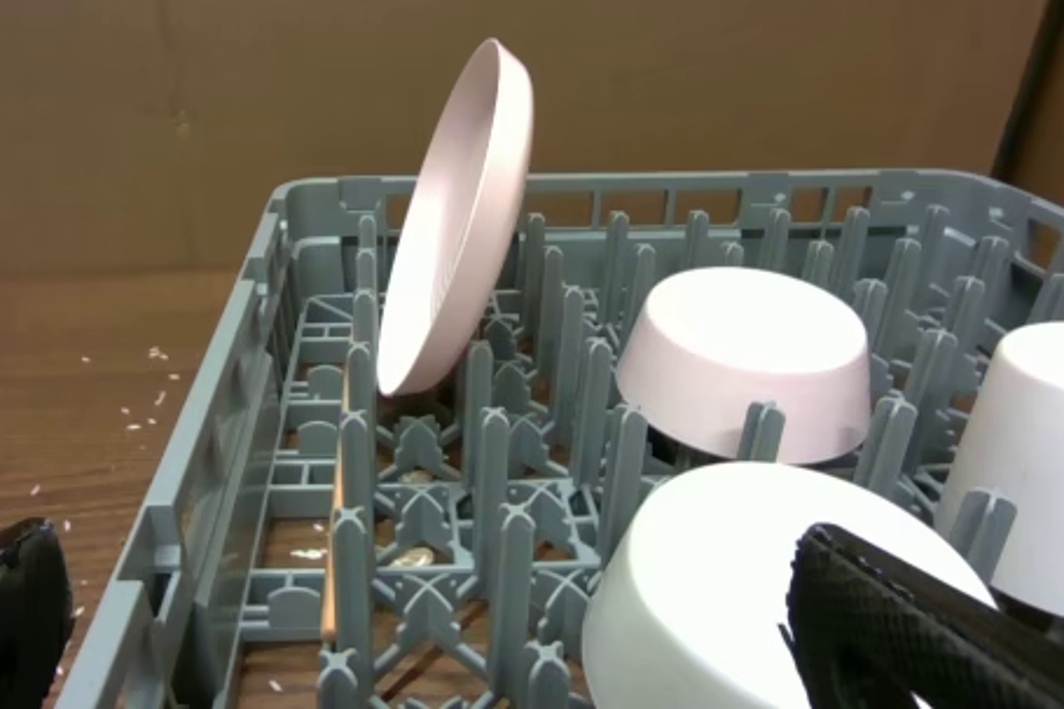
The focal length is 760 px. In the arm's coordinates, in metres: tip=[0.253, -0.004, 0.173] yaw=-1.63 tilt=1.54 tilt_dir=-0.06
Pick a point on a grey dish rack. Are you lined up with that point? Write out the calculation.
Grey dish rack: at (534, 396)
Where the gripper would land if lowered vertically: below the picture
Error right in the picture ~ 0.060 m
Error up in the picture ~ 0.303 m
Picture right, in the arm's axes = (cos(yaw), sin(yaw)) = (cos(-1.63), sin(-1.63)) = (-0.059, -0.998)
Picture up, in the arm's axes = (-sin(yaw), cos(yaw)) = (0.998, -0.059)
Move = error right * picture right + error up * picture up = 0.060 * (-0.059, -0.998) + 0.303 * (0.998, -0.059) = (0.299, -0.078) m
New position = tip + move = (0.253, -0.004) + (0.299, -0.078) = (0.552, -0.082) m
Distance to move = sqrt(0.299**2 + (-0.078)**2) = 0.309 m
Lined up (within 0.02 m)? 0.309 >= 0.02, so no
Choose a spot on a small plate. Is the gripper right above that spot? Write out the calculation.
Small plate: at (496, 139)
Where the gripper would land if lowered vertically: below the picture
Error right in the picture ~ 0.027 m
Error up in the picture ~ 0.228 m
Picture right, in the arm's axes = (cos(yaw), sin(yaw)) = (cos(-1.63), sin(-1.63)) = (-0.059, -0.998)
Picture up, in the arm's axes = (-sin(yaw), cos(yaw)) = (0.998, -0.059)
Move = error right * picture right + error up * picture up = 0.027 * (-0.059, -0.998) + 0.228 * (0.998, -0.059) = (0.226, -0.040) m
New position = tip + move = (0.253, -0.004) + (0.226, -0.040) = (0.479, -0.044) m
Distance to move = sqrt(0.226**2 + (-0.040)**2) = 0.230 m
Lined up (within 0.02 m)? 0.230 >= 0.02, so no
